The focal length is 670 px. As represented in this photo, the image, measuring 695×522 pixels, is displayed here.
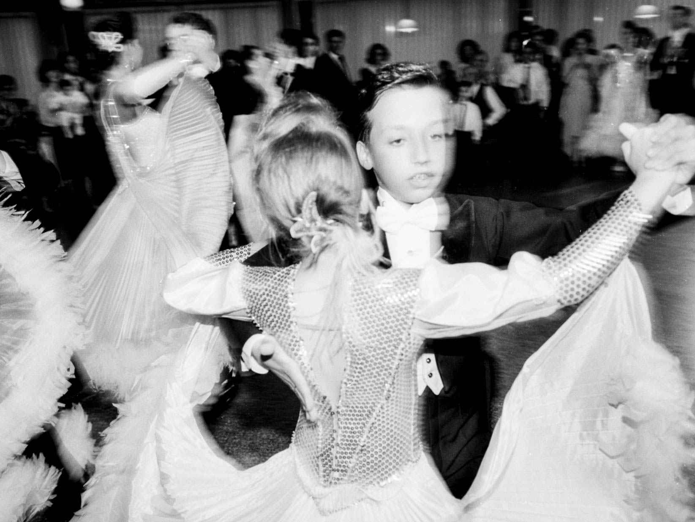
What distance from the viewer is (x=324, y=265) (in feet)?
4.29

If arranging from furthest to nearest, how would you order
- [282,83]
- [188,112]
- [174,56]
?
[282,83]
[174,56]
[188,112]

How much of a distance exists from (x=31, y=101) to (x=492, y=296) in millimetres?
16060

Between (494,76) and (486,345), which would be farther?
(494,76)

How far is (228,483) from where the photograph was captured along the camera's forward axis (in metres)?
1.47

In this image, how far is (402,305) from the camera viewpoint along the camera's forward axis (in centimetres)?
123

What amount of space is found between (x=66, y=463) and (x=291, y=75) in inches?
128

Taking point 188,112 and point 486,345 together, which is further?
point 188,112

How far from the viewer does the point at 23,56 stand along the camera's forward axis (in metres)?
15.0

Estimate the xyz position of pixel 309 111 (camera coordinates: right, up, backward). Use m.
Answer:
(-0.08, 0.31, -1.37)

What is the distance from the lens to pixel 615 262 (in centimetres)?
124

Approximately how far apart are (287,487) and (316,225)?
22.7 inches

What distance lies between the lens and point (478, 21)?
14.7 meters

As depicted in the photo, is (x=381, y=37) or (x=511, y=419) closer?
(x=511, y=419)

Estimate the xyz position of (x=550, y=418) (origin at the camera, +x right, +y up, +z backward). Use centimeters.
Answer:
(42, -32, -138)

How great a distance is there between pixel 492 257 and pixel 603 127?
6.89 metres

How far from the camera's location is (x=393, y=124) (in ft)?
4.95

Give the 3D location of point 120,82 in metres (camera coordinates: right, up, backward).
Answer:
(-1.06, 0.83, -3.07)

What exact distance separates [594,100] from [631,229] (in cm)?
728

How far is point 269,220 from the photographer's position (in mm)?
1364

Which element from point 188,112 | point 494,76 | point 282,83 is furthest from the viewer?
point 494,76

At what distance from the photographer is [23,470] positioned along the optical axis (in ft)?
7.05

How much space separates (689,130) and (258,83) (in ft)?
12.6
